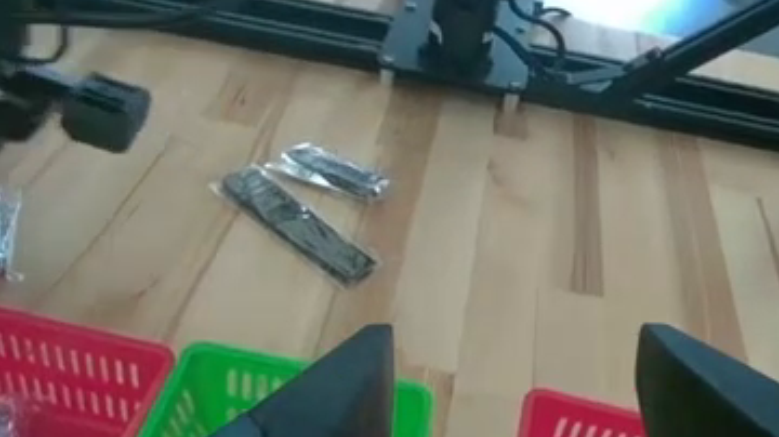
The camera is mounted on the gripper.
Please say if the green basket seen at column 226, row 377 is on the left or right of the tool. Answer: Left
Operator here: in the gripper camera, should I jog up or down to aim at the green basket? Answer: Down
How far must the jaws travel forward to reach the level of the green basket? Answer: Roughly 18.0 cm
